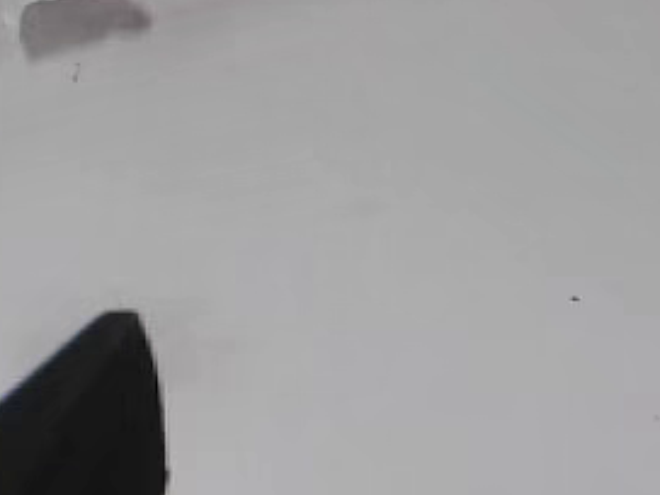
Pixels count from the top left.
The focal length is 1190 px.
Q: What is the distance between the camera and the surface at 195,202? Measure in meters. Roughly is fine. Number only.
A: 0.42
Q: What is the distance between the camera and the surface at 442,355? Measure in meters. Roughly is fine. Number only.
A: 0.37
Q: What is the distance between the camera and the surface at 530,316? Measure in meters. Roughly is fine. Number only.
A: 0.38
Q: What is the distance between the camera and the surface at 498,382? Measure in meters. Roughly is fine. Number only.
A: 0.37
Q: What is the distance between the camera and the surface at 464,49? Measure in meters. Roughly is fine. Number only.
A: 0.45
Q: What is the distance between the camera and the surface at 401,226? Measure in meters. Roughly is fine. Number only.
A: 0.40
